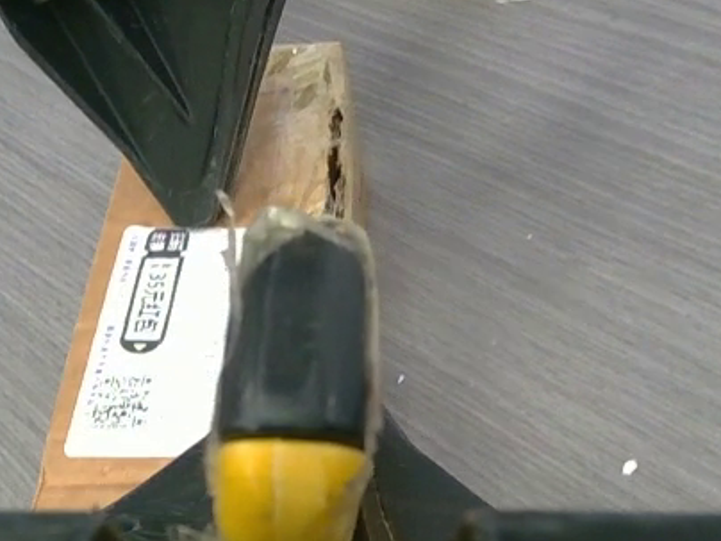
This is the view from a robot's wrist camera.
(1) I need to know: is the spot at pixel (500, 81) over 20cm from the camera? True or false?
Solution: true
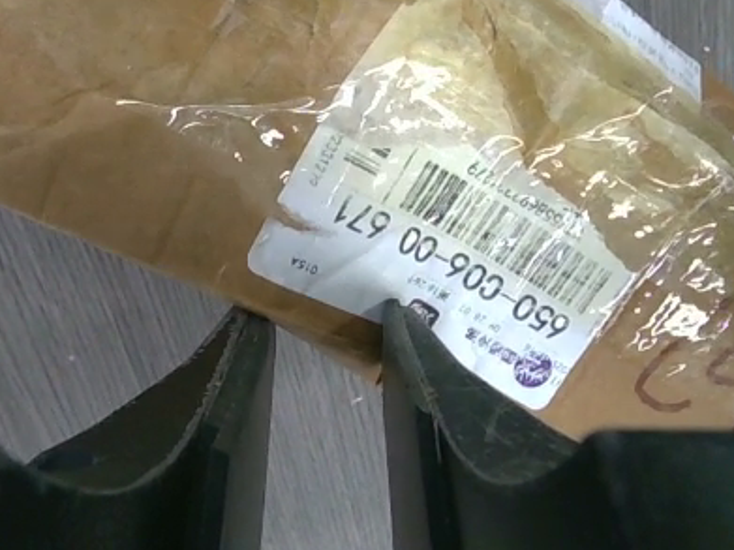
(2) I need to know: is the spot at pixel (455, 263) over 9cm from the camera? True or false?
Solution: true
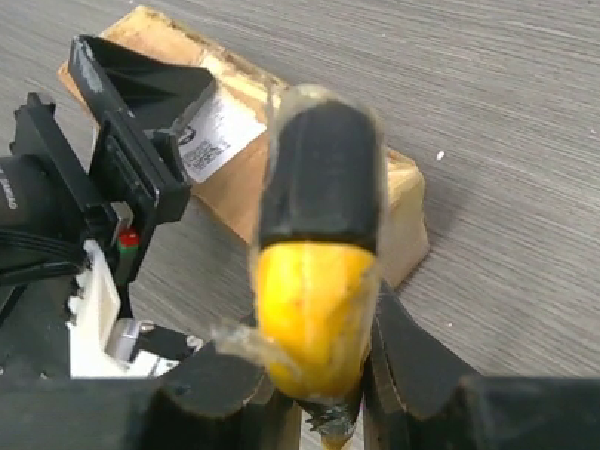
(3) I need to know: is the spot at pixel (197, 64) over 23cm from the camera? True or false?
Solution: true
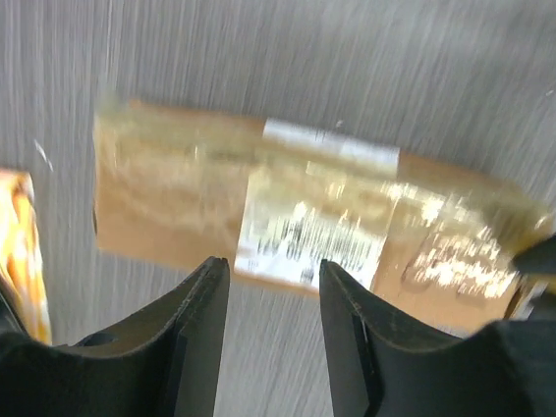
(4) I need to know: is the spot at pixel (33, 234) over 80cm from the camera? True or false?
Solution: false
